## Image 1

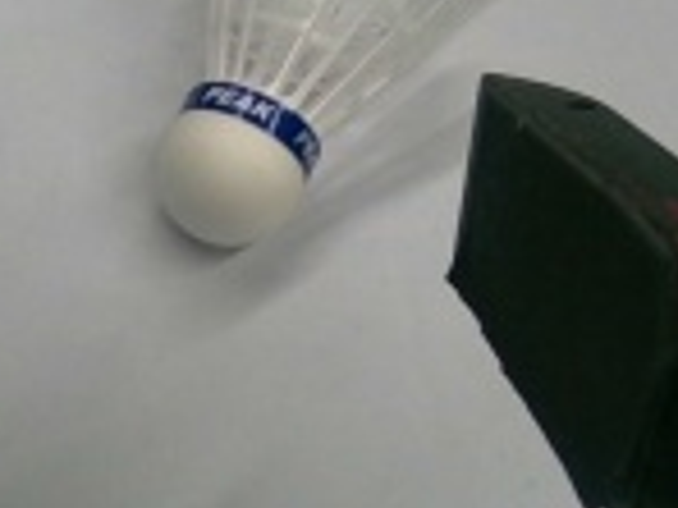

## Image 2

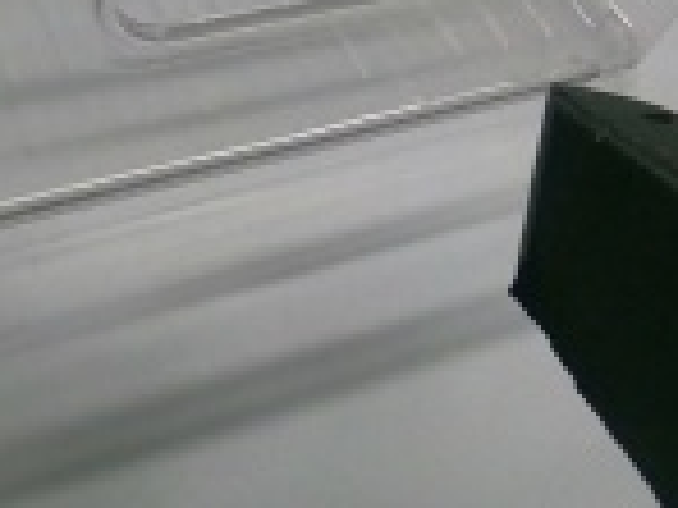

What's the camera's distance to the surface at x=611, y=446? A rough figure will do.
Approximately 159 mm
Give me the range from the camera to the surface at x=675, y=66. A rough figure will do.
Approximately 209 mm
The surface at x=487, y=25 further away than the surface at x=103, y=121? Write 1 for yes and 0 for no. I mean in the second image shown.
1
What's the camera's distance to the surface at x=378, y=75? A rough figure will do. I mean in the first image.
Approximately 181 mm
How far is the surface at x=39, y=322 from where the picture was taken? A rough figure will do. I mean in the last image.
Approximately 138 mm
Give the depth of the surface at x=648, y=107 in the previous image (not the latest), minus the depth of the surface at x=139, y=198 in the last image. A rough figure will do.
80 mm
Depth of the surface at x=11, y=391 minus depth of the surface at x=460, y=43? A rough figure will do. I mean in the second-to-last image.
Approximately -77 mm
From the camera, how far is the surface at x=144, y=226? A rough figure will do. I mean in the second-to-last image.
Approximately 176 mm
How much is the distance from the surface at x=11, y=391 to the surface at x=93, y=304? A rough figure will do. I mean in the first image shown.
Approximately 21 mm
